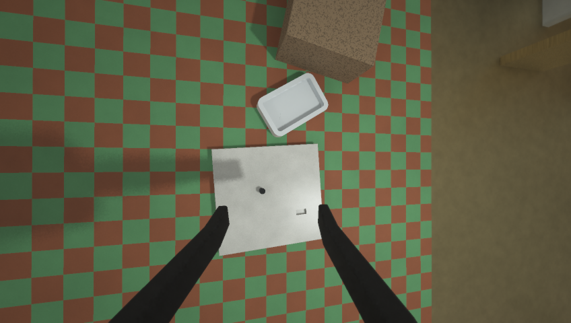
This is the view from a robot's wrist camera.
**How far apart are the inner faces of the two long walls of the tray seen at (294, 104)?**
3.8 cm

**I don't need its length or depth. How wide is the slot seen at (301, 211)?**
0.6 cm

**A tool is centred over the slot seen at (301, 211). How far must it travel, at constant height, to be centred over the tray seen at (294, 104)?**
12.7 cm

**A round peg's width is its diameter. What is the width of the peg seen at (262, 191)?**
0.6 cm

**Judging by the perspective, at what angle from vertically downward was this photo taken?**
14°

